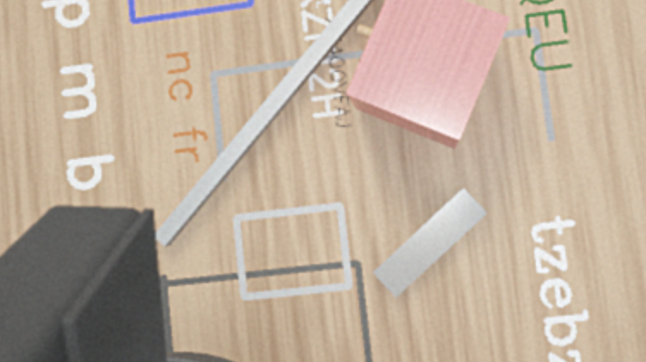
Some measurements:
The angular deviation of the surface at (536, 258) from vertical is 90 deg.
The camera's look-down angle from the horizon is 81 deg.
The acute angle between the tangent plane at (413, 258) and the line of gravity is 90 deg.
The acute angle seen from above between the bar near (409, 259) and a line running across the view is 43 deg.
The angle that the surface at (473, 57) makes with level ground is 0 deg.
